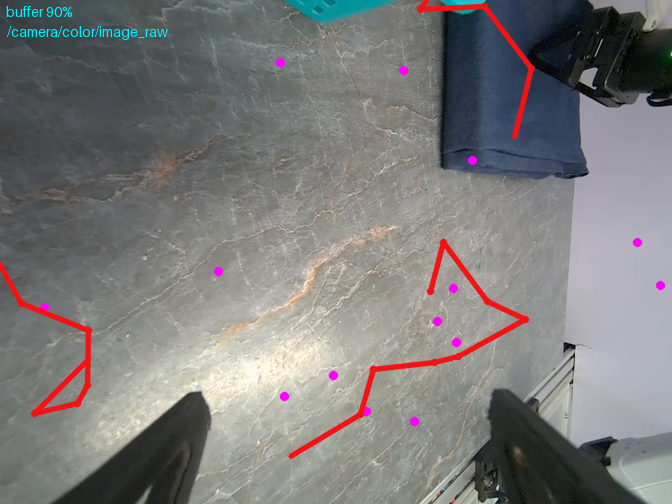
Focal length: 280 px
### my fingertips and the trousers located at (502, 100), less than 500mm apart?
yes

